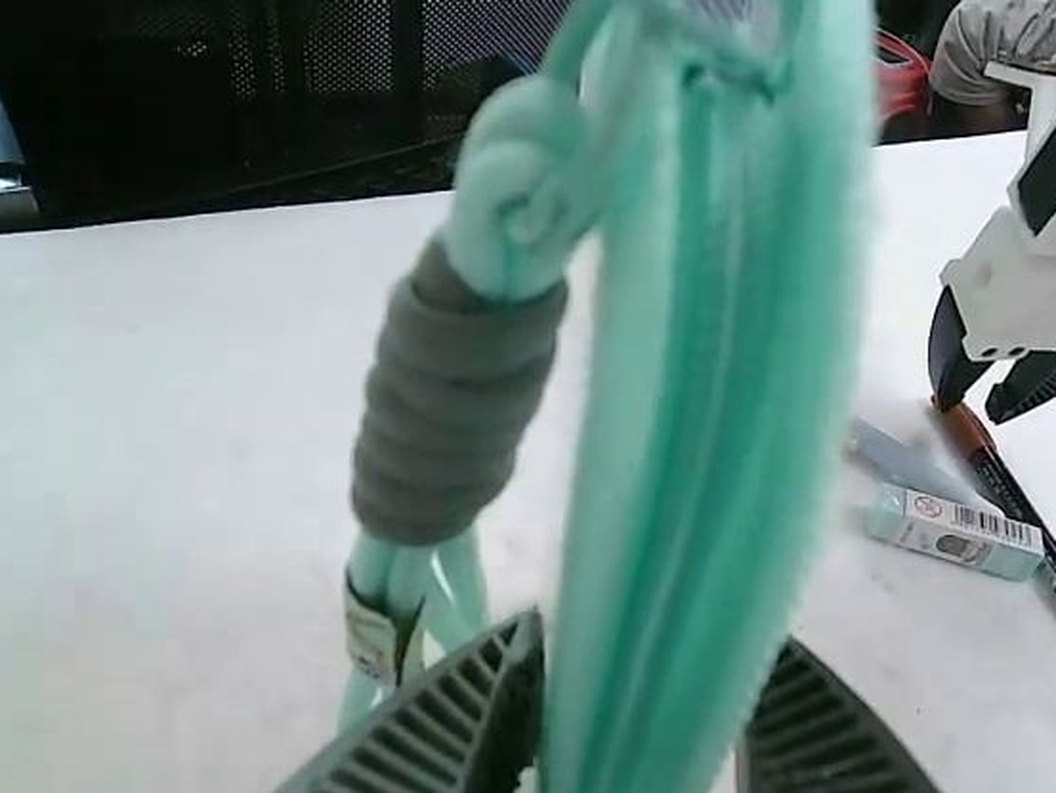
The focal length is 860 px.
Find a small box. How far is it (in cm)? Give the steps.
Position in the image: (969, 535)
Edges: (874, 507), (1043, 559)
Apparent size = √((1043 - 874)² + (559 - 507)²) = 177 px
Real size ≈ 6.2 cm
Depth = focal length × real size / apparent size = 860 × 6.2 / 177 = 30.1 cm
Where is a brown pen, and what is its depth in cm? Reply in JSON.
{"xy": [969, 434], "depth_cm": 37.4}
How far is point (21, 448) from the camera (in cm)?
31.1
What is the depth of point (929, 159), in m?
0.56
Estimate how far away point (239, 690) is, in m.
0.25
